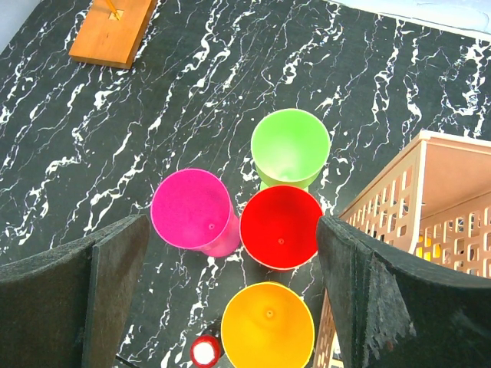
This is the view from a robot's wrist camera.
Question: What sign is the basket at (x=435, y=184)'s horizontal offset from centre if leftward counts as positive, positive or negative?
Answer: negative

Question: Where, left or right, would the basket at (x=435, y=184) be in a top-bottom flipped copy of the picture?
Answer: right

